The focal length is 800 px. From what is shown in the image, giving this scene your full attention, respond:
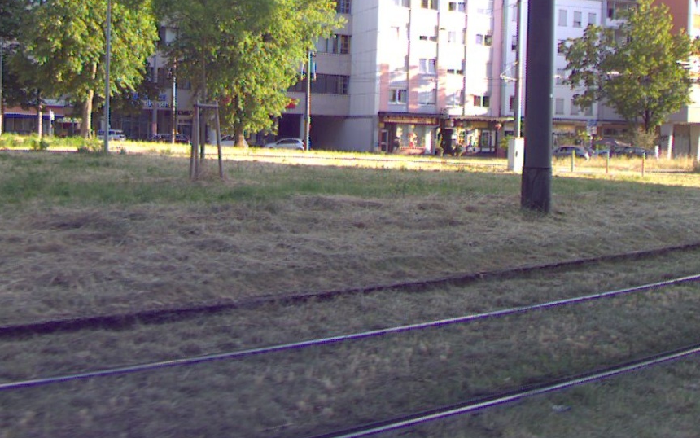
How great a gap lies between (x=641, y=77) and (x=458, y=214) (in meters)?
73.2

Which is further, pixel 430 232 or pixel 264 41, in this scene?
pixel 264 41

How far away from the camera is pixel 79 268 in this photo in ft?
20.2

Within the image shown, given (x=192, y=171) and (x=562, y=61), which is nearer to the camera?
(x=192, y=171)

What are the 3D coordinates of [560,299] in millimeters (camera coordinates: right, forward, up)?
(1785, 7445, -649)

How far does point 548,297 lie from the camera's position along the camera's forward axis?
7420 mm

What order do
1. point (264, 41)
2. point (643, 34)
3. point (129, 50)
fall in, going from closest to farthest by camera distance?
point (129, 50) → point (264, 41) → point (643, 34)

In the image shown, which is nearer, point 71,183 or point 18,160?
point 71,183

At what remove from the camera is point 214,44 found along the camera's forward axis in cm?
5078

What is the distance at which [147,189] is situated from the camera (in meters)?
10.7

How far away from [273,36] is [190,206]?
151 feet

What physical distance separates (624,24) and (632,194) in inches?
2764

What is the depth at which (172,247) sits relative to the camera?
23.6ft

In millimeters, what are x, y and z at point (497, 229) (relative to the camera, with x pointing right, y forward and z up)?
(1701, 9916, -104)

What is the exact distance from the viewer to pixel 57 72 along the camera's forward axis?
41546 millimetres

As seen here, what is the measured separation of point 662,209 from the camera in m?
13.6

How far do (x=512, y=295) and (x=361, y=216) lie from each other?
8.86ft

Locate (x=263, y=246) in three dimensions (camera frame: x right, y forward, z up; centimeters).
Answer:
(-84, 766, -25)

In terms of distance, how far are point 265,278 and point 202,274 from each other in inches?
22.8

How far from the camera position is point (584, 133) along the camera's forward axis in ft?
251

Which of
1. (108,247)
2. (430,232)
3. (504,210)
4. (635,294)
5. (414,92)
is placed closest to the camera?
(108,247)

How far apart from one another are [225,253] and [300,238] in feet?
3.34

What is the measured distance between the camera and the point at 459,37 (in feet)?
265
